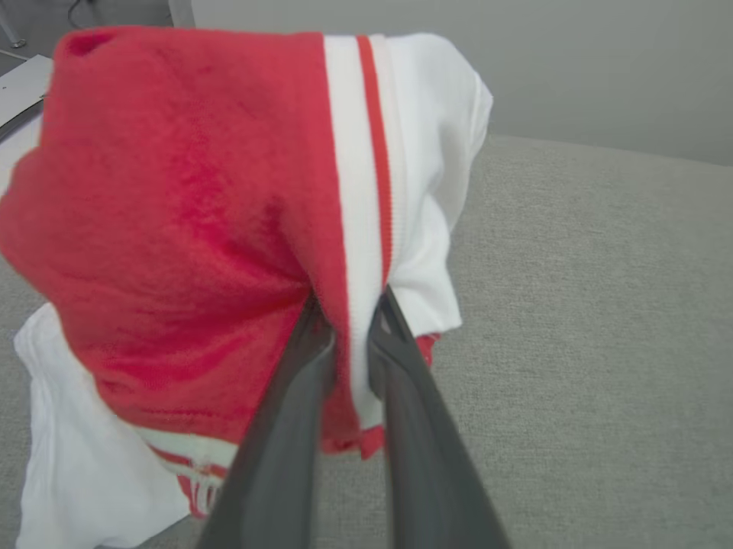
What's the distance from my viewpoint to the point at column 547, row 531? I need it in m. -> The depth is 0.174 m.
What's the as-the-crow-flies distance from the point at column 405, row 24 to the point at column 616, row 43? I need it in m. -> roughly 0.243 m
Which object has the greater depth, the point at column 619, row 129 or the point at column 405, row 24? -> The point at column 619, row 129 is more distant.
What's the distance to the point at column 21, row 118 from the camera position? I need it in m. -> 0.457 m, roughly.
